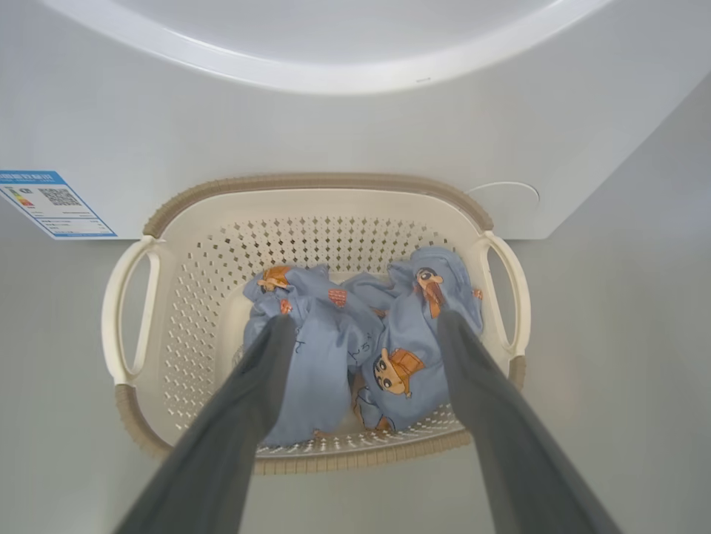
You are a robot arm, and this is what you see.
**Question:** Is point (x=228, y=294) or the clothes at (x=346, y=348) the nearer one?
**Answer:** The clothes at (x=346, y=348).

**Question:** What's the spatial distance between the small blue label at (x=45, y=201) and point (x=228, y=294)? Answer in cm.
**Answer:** Around 18.0 cm.

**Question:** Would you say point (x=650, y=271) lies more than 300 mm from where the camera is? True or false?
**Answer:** True.

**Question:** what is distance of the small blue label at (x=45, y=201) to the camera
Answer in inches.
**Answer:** Around 13.1 in.

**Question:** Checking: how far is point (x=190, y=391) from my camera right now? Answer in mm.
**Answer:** Around 307 mm.

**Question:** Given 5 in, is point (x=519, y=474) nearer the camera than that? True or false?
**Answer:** True.

